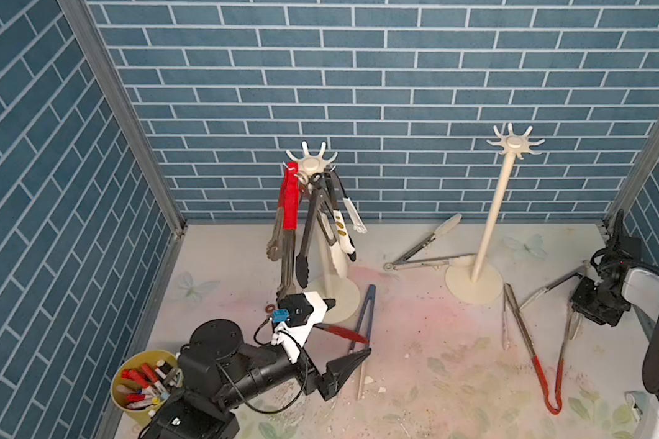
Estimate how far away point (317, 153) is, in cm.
77.6
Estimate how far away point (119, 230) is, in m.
0.99
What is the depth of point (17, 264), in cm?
71.0
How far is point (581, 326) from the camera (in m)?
1.00
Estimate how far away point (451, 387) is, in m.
0.94
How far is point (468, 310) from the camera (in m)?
1.06
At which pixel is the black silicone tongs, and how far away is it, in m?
(323, 189), 0.759 m
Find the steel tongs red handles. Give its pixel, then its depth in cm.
(513, 302), 105.7 cm
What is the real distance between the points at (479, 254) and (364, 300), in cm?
28.5
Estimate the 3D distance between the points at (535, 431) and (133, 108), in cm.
107.9
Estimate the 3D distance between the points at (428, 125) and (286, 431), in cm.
71.9
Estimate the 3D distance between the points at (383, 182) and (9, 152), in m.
0.75
